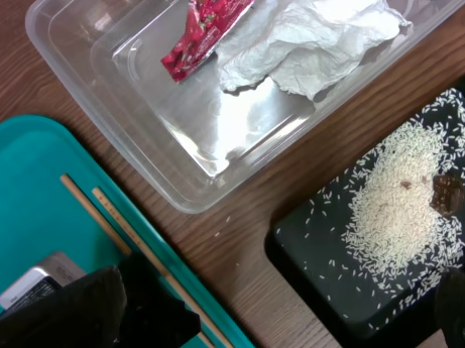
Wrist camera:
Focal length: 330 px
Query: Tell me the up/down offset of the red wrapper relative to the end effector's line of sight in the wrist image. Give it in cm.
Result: 8.3 cm up
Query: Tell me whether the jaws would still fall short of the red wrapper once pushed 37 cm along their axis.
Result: No
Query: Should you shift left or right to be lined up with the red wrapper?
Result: Left
